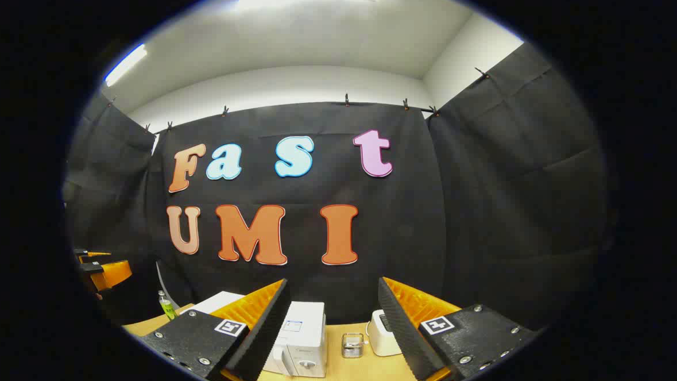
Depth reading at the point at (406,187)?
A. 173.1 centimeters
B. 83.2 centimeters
B.
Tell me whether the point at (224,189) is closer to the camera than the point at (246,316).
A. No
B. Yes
A.
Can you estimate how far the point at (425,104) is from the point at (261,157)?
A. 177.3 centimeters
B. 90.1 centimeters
A.
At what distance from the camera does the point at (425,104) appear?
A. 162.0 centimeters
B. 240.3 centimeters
A.
